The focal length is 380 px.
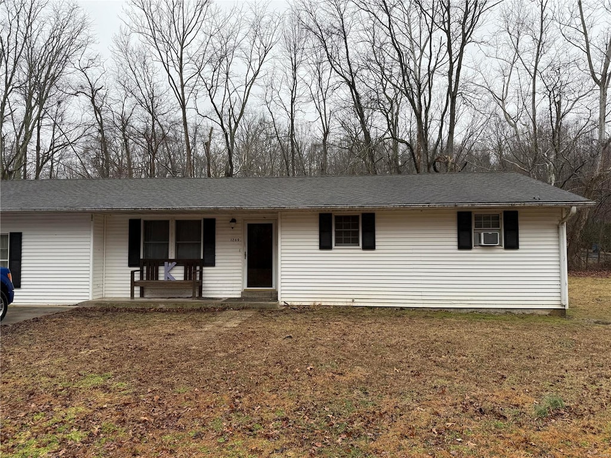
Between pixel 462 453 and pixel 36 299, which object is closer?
pixel 462 453

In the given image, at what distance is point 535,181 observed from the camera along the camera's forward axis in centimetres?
934

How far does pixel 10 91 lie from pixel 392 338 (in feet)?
77.4

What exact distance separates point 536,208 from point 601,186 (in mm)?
14774

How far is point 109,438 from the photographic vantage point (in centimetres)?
297

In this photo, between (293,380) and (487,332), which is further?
(487,332)

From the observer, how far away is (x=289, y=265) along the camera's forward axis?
29.6 ft

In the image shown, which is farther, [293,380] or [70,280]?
[70,280]

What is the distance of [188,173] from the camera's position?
76.4ft

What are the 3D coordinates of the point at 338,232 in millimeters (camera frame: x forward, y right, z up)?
(9008, 794, -93)

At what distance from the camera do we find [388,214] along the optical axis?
8781 mm

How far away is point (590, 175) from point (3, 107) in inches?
1190

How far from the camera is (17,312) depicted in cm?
833

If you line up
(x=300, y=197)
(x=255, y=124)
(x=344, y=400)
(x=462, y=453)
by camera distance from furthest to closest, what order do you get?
(x=255, y=124) → (x=300, y=197) → (x=344, y=400) → (x=462, y=453)

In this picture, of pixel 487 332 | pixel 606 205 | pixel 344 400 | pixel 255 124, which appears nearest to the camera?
pixel 344 400

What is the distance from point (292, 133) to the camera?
23359mm

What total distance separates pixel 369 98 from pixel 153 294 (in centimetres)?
1651

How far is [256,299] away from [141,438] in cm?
628

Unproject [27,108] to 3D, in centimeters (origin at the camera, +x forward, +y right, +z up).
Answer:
(2025, -1496, 651)

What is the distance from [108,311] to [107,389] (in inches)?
202

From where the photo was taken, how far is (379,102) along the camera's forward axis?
2102 centimetres

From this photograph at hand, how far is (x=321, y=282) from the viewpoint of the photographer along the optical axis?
891 centimetres

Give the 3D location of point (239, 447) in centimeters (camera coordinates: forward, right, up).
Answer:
(283, -50, -164)
